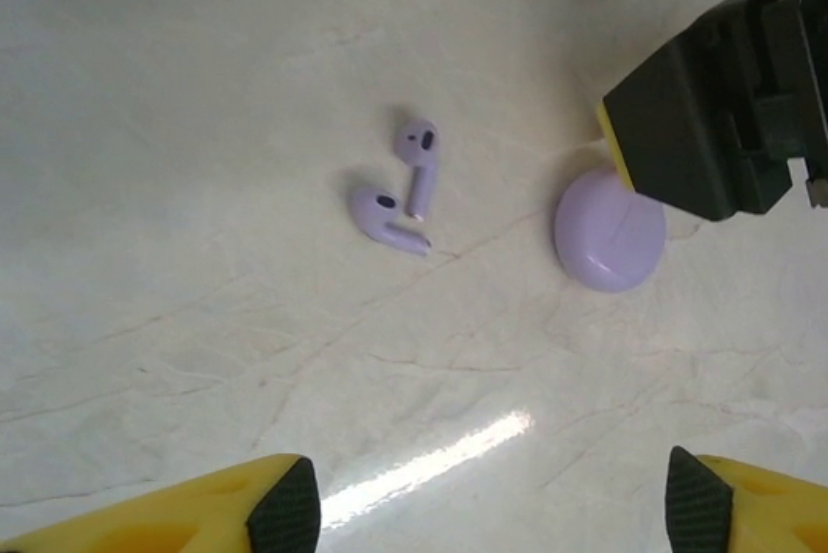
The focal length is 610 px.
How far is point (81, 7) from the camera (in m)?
0.16
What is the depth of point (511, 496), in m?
0.23
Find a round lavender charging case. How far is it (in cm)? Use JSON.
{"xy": [607, 231], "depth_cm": 23.2}
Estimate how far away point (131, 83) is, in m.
0.17
